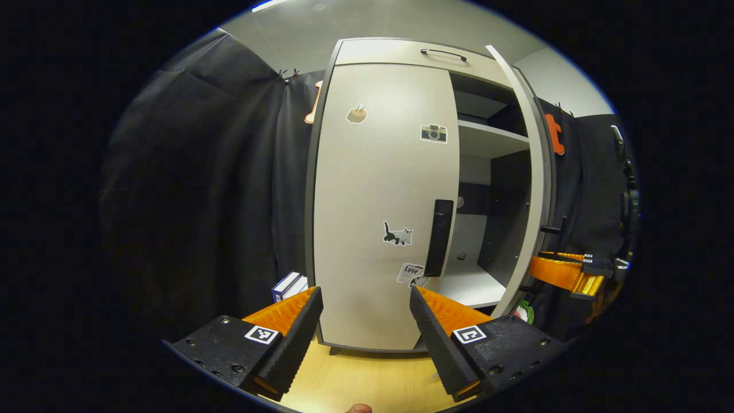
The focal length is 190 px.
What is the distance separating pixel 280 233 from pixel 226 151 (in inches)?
19.19

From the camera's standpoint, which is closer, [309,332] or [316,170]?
[309,332]

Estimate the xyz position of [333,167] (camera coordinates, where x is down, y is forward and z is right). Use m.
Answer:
(-0.071, 0.298, -0.065)

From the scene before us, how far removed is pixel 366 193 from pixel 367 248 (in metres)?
0.11

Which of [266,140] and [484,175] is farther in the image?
[266,140]

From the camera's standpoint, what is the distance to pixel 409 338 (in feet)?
1.09

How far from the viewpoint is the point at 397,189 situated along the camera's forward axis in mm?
294

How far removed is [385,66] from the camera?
0.900 ft

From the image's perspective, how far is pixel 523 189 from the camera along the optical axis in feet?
1.20

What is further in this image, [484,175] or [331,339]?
[484,175]

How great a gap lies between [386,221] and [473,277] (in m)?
0.42

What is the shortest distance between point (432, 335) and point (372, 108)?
352mm

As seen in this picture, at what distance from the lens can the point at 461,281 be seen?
0.46 m

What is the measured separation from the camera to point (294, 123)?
723 mm

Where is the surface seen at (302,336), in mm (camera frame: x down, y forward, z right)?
(90, 77, -42)

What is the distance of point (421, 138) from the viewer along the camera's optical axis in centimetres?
28.3

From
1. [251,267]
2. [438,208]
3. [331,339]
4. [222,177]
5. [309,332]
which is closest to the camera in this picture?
[309,332]

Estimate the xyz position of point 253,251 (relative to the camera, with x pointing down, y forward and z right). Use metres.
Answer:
(0.230, 0.649, -0.507)

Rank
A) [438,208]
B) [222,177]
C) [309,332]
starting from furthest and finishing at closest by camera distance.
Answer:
[222,177] > [438,208] > [309,332]

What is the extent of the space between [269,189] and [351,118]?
2.097ft

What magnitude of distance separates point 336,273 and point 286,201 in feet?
1.86

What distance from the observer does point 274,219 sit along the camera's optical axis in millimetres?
772

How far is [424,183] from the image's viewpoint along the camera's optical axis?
0.29m
